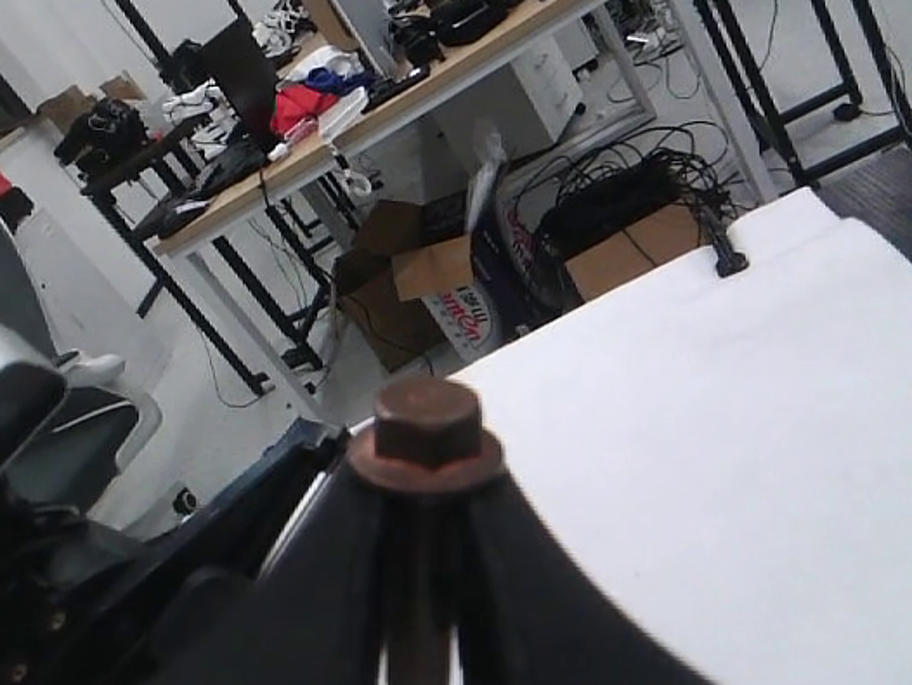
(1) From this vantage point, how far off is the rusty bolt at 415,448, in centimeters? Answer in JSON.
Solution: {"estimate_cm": 10.5}
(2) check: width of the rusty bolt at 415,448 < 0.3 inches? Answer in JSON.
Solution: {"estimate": false}
